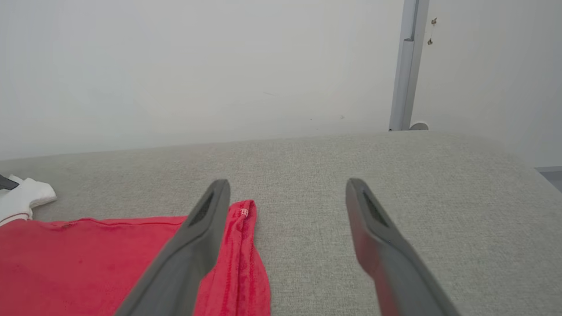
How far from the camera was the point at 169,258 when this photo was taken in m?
0.074

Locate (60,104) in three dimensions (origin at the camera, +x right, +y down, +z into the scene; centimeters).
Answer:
(-46.9, -11.4, 59.1)

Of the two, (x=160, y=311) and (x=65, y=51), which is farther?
(x=65, y=51)

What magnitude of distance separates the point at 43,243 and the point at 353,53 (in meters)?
0.543

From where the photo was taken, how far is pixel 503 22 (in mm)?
544

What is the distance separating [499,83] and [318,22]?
1.446 ft

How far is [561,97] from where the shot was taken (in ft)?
2.104

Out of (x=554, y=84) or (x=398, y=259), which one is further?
(x=554, y=84)

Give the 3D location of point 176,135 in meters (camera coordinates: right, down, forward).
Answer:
(-0.235, -0.050, 0.642)

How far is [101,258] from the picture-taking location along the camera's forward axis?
27.4cm

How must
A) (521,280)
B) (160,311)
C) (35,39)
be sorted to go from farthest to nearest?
(35,39)
(521,280)
(160,311)

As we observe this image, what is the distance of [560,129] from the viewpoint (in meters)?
0.693

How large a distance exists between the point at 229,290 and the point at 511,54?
0.713 meters

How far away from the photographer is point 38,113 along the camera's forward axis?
60.1 cm

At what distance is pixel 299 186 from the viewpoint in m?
0.339

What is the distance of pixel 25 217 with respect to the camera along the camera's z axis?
0.328m

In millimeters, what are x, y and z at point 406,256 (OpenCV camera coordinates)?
(32, 25, 74)

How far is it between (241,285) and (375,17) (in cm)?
49.2

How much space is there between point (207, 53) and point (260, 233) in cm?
39.2

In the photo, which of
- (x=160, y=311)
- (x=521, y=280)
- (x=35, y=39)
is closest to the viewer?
(x=160, y=311)

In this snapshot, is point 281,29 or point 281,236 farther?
point 281,29

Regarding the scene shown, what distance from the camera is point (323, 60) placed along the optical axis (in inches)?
21.64

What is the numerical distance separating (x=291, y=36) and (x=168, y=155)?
306 millimetres
